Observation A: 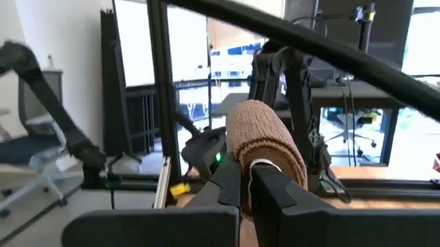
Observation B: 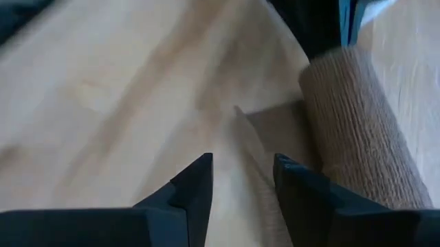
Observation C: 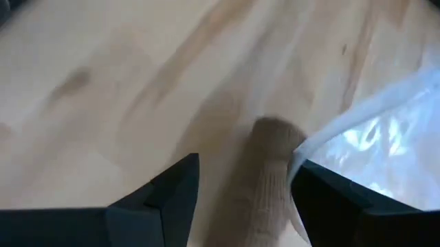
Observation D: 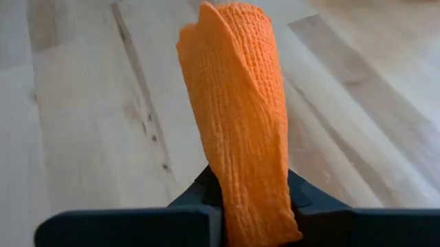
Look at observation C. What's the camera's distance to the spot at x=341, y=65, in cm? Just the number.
25

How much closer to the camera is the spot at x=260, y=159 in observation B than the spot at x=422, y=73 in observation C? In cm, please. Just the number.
15

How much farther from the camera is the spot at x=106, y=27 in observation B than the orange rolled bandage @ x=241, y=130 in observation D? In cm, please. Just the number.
11

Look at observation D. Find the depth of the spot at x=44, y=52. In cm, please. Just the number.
24

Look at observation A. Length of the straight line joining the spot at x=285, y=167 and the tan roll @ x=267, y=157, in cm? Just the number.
1

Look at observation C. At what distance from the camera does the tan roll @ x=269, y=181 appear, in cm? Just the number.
18

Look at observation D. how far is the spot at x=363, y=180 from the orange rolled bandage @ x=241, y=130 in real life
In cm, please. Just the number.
15

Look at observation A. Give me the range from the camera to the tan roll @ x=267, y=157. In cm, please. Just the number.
10

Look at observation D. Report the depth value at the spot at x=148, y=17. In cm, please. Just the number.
26

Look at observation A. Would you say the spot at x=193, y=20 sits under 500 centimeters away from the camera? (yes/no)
yes

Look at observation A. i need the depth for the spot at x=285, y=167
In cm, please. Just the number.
10

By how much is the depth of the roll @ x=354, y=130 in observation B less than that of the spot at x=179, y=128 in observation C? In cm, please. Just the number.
5

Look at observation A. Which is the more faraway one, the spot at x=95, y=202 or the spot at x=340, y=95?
spot at x=95, y=202

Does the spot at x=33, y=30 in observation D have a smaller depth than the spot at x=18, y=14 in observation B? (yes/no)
no

